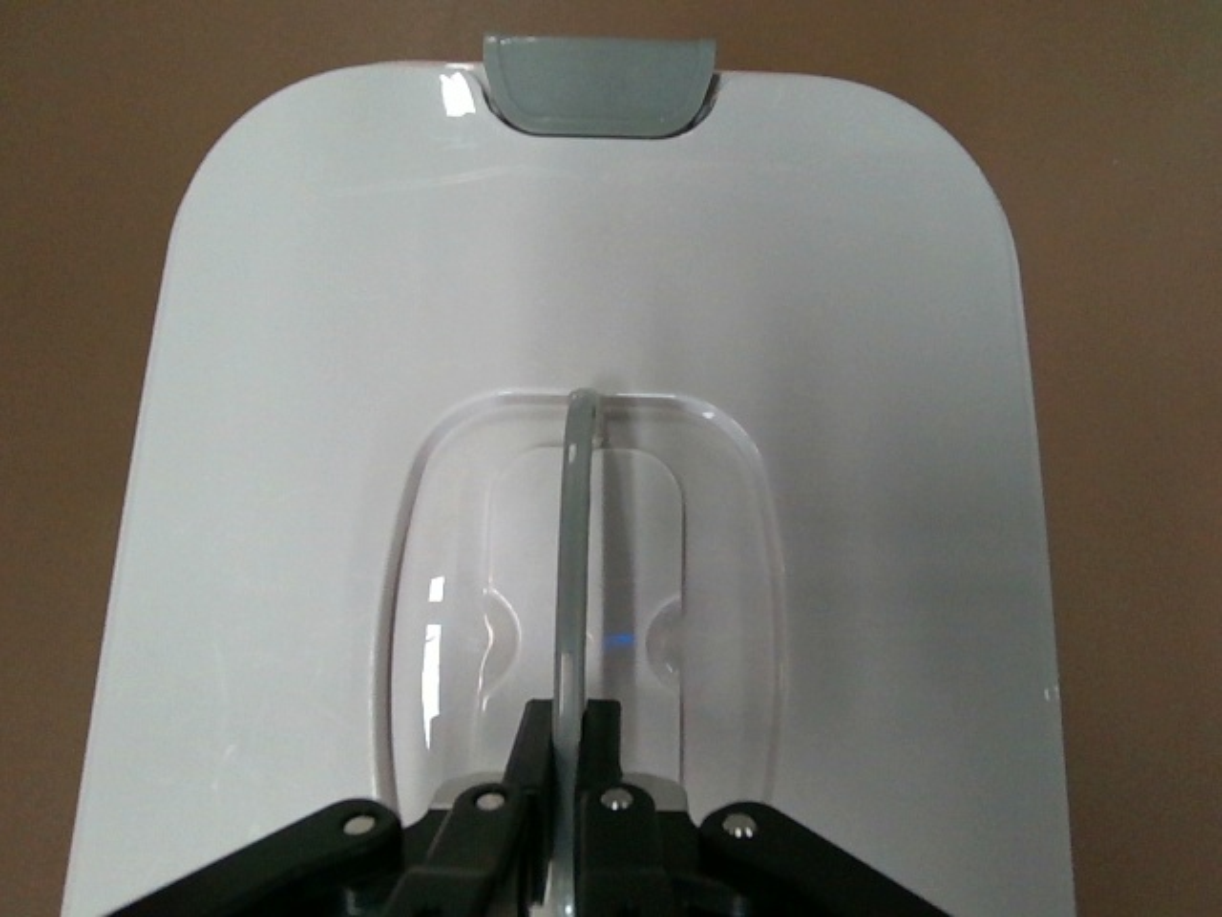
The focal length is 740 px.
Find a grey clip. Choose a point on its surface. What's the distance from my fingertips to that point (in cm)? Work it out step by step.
Where the fingertips would meet: pixel (570, 746), depth ≈ 16.4 cm
Grey clip: pixel (558, 86), depth ≈ 20.3 cm
Ahead = object depth − fingertip depth = 20.3 − 16.4 = 3.9 cm
Right of the fingertips ≈ -0.6 cm
Down from the fingertips ≈ -16.7 cm
Total distance = √(ahead² + right² + down²) = √(3.9² + (-0.6)² + (-16.7)²) = 17.2 cm
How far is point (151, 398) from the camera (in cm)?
19.1
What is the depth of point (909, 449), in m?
0.19
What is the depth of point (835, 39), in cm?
39.7
